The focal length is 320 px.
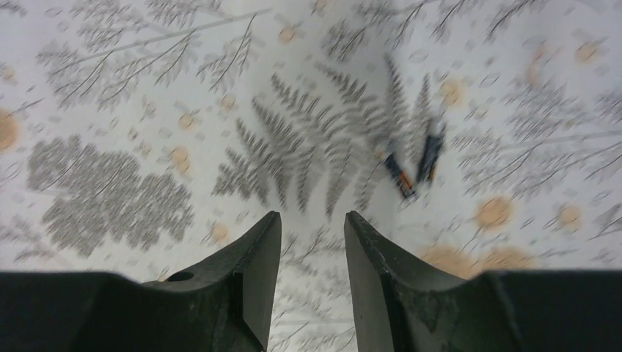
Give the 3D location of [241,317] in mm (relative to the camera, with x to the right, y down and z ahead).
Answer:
(-17, 32, 72)

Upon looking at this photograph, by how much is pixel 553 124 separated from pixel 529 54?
0.145 ft

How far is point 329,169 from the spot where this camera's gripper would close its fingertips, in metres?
0.07

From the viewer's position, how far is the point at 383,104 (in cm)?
20.0

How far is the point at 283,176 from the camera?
0.21 meters

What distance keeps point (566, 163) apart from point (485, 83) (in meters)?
0.07

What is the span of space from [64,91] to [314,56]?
7.05 inches

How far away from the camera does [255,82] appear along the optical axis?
0.21 meters

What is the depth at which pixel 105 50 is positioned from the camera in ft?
0.70

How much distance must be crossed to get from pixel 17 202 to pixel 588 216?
0.40 m

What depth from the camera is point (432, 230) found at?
0.21 m

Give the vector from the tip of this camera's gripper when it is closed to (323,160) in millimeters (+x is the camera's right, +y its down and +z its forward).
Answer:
(7, -31, 59)

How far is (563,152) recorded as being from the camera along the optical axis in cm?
19.2

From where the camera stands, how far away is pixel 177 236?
0.746ft

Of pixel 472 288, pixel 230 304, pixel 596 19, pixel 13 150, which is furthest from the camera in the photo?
pixel 13 150

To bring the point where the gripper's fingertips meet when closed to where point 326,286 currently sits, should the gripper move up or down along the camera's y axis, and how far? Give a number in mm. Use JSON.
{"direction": "down", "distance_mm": 56}

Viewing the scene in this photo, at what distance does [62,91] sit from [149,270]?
14.3 cm

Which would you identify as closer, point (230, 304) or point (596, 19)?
point (230, 304)

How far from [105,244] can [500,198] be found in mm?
279

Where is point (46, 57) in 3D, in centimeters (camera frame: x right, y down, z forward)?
(-18.8, -8.6, 22.0)

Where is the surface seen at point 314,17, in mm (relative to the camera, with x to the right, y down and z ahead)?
(0, -102, 197)

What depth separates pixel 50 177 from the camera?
232 mm

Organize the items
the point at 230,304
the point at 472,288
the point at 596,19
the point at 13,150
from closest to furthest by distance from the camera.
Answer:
1. the point at 472,288
2. the point at 230,304
3. the point at 596,19
4. the point at 13,150

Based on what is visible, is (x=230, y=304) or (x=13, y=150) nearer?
(x=230, y=304)

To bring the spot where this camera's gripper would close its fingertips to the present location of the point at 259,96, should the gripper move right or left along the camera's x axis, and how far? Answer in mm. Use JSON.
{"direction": "left", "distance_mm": 35}

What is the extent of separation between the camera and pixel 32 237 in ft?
0.79

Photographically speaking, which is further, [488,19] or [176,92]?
[176,92]
